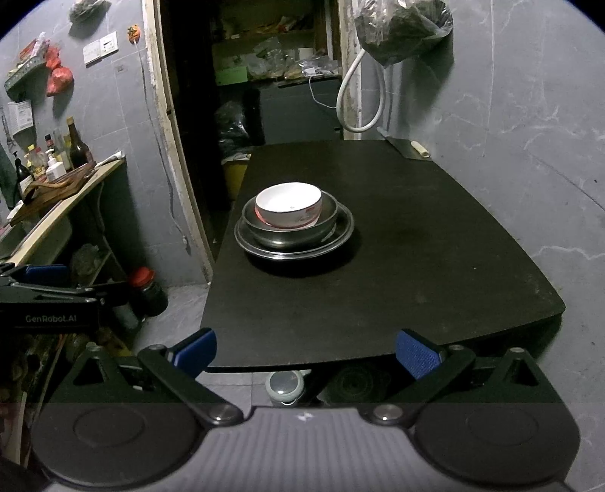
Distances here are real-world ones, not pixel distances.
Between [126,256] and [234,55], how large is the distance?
66.89 inches

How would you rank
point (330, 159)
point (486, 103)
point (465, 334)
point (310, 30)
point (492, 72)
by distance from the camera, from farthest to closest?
point (310, 30) → point (330, 159) → point (486, 103) → point (492, 72) → point (465, 334)

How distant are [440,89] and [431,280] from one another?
51.5 cm

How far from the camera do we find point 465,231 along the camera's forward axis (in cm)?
40.1

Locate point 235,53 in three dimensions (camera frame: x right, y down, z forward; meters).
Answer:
(-0.558, -1.633, 1.693)

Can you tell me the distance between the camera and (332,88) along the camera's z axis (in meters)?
1.207

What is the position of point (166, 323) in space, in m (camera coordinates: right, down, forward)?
(-0.688, 0.299, 1.237)

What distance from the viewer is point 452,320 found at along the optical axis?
276 mm

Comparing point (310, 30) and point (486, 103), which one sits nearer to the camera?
point (486, 103)

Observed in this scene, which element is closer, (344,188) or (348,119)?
(344,188)

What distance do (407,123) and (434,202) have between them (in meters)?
0.448

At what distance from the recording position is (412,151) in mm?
694

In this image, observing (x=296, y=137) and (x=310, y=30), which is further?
(x=310, y=30)

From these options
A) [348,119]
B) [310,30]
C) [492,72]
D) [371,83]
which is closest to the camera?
[492,72]

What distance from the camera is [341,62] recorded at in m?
0.887

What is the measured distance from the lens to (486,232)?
0.396m

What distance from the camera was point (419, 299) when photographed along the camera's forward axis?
0.303 metres

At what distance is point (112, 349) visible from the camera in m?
0.942

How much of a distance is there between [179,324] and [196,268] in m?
0.304

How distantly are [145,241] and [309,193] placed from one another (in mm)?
1171

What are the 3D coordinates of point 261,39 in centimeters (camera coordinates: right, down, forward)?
(-34.8, -172.9, 164.8)

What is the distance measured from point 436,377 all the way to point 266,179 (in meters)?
0.570

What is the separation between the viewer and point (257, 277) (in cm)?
34.8
